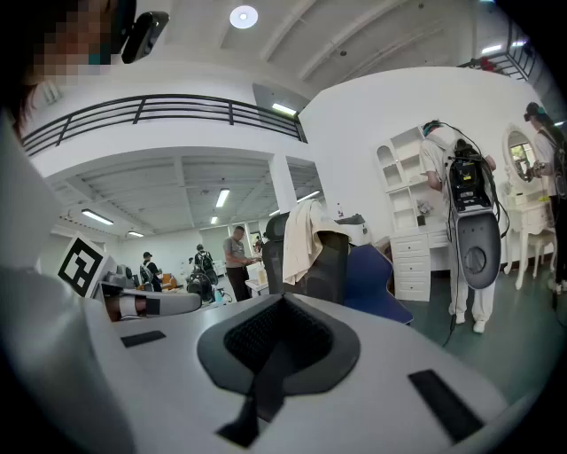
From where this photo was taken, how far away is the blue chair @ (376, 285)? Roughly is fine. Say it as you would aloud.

eighty-four centimetres

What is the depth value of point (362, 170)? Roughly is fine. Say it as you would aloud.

one hundred eighty-six centimetres

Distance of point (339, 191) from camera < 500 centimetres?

yes

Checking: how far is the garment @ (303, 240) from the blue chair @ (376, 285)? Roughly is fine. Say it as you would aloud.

seventy-five centimetres

